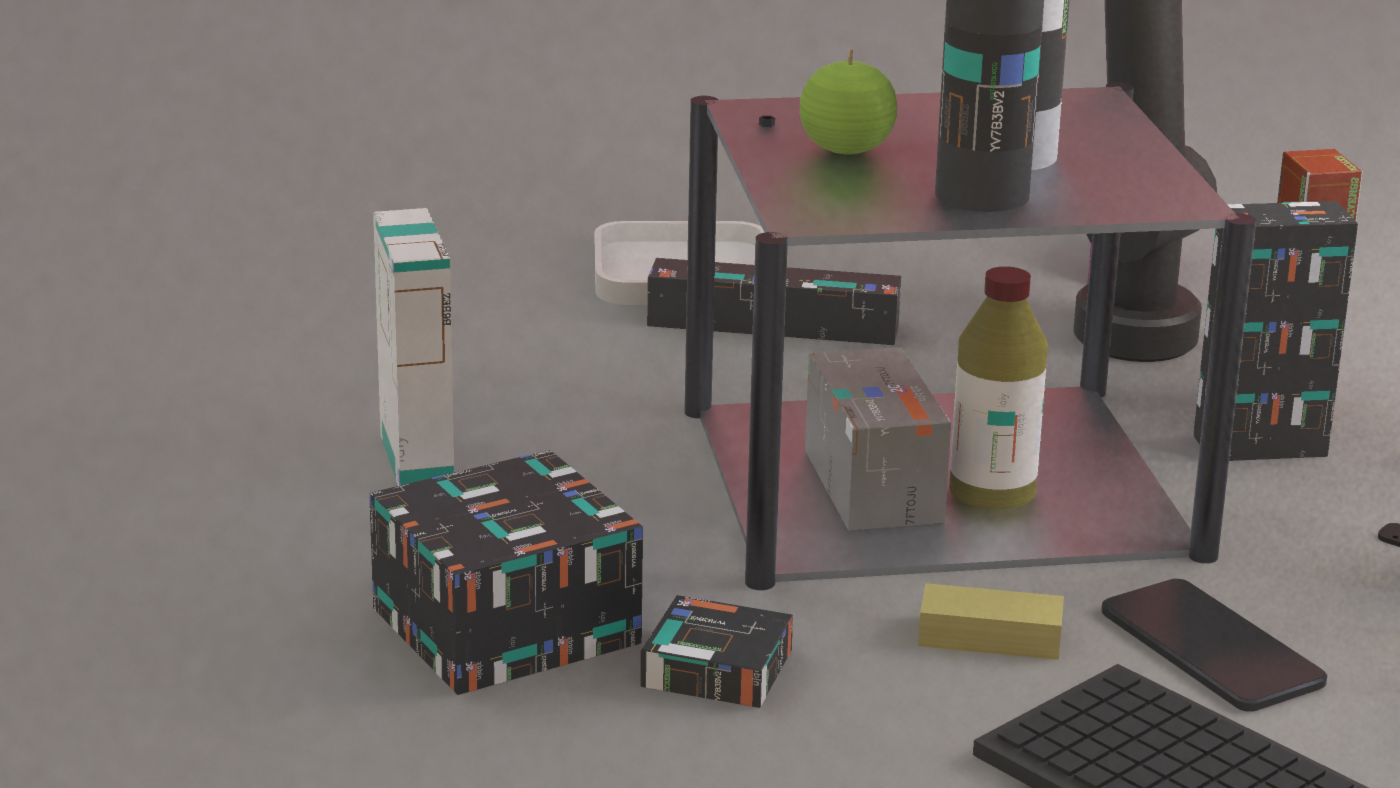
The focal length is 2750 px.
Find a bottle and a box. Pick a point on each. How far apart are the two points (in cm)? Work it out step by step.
Bottle: pixel (999, 397), depth ≈ 183.1 cm
Box: pixel (877, 438), depth ≈ 180.7 cm
Gap in the image plane ≈ 8.7 cm
Depth gap = 183.1 − 180.7 = 2.4 cm
Distance = √(gap in the image plane² + depth gap²) = √(8.7² + 2.4²) = 9.0 cm
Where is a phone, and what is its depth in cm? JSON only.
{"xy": [1214, 644], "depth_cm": 170.2}
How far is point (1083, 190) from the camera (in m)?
1.762
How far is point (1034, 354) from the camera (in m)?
1.826
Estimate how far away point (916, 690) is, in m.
1.661
